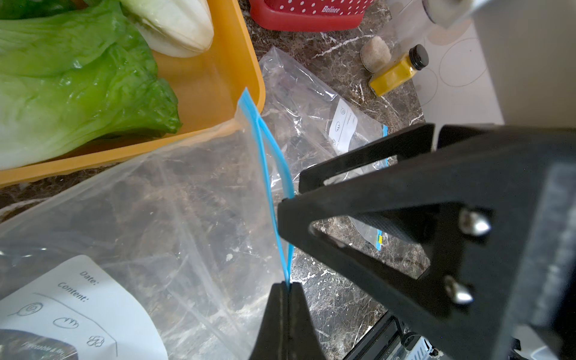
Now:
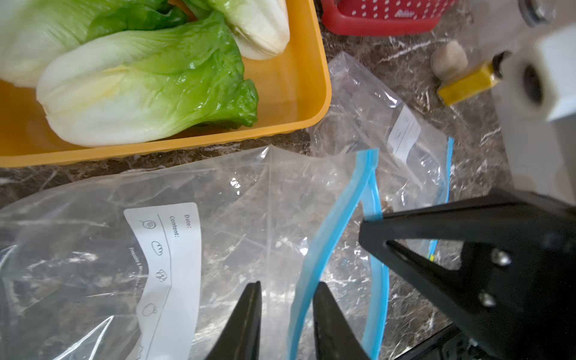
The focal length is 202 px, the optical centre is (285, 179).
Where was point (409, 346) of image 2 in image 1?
[370, 325]
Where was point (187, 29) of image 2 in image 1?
[68, 18]
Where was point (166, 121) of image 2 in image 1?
[50, 136]
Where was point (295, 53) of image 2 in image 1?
[223, 48]
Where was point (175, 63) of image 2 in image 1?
[52, 61]
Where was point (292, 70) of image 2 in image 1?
[223, 67]
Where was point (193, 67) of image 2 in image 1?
[78, 65]
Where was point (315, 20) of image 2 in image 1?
[238, 12]
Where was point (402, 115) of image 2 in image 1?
[339, 108]
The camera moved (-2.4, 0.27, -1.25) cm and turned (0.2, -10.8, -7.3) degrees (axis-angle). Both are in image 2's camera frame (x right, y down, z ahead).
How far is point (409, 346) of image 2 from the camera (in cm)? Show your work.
Match in image 1: (370, 325)
Lens distortion: small, but non-square pixels can throw off triangulation
Depth by eye ≈ 33.9 cm
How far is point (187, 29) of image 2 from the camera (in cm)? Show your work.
Match in image 1: (68, 18)
Lens distortion: small, but non-square pixels can throw off triangulation
Depth by eye ≈ 19.3 cm
